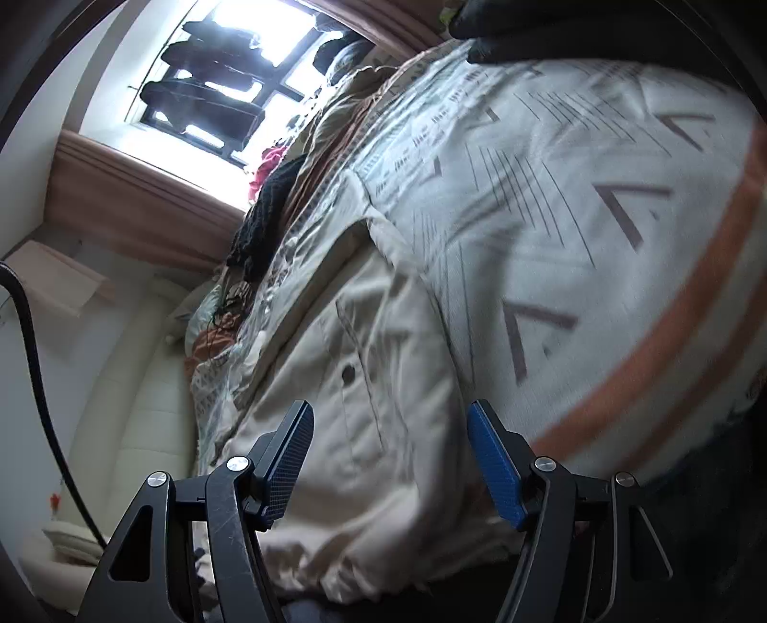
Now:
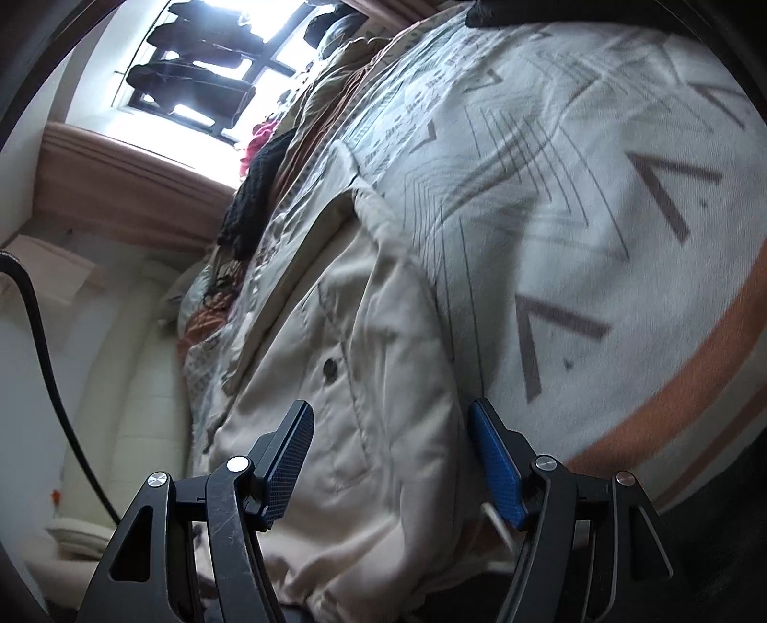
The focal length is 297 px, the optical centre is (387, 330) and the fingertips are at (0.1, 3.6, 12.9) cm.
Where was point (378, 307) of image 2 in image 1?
[394, 314]
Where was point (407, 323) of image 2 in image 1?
[418, 324]
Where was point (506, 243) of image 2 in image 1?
[496, 260]
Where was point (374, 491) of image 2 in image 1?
[390, 469]
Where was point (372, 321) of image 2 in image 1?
[389, 326]
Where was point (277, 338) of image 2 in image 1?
[296, 350]
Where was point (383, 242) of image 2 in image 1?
[398, 264]
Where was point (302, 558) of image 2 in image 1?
[318, 539]
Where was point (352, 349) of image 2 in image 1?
[369, 354]
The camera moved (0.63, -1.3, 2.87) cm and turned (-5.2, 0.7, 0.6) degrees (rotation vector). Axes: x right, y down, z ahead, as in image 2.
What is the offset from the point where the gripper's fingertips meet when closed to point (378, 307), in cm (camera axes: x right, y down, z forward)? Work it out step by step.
Same point in image 1: (394, 314)
Lens distortion: small
Without the rotation = (394, 314) rotated by (5.2, -0.7, -0.6) degrees = (390, 287)
Disparity in y = 287 - 307 = -20 px
Pixels from centre = 287 - 330 = -43 px
Depth = (focal length * move down - pixels from centre * move ahead) / disparity = (297 * (-1.3) - (-43) * 2.87) / (-20) = (-386.1 - (-123.41)) / (-20) = -262.69 / (-20) = 13.1 cm
Right of the camera = (x - centre x) * depth / focal length = (378 - 387) * 13.1 / 297 = -0.4 cm
Down from the camera = (y - centre y) * depth / focal length = (307 - 330) * 13.1 / 297 = -1.0 cm
Offset = (right, down, depth) - fingertips = (-0.4, -1.0, 13.1) - (0.1, 3.6, 12.9) = (-0.5, -4.6, 0.2) cm
Between the fingers? no
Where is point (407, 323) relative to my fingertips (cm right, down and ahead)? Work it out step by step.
Same point in image 1: (418, 324)
Lens distortion: small
Without the rotation = (418, 324) rotated by (5.2, -0.7, -0.6) degrees = (414, 297)
Disparity in y = 297 - 323 = -26 px
Pixels from centre = 297 - 330 = -33 px
Depth = (focal length * move down - pixels from centre * move ahead) / disparity = (297 * (-1.3) - (-33) * 2.87) / (-26) = (-386.1 - (-94.71)) / (-26) = -291.39 / (-26) = 11.2 cm
Right of the camera = (x - centre x) * depth / focal length = (407 - 387) * 11.2 / 297 = 0.8 cm
Down from the camera = (y - centre y) * depth / focal length = (323 - 330) * 11.2 / 297 = -0.3 cm
Offset = (right, down, depth) - fingertips = (0.8, -0.3, 11.2) - (0.1, 3.6, 12.9) = (0.7, -3.9, -1.7) cm
Between the fingers? no
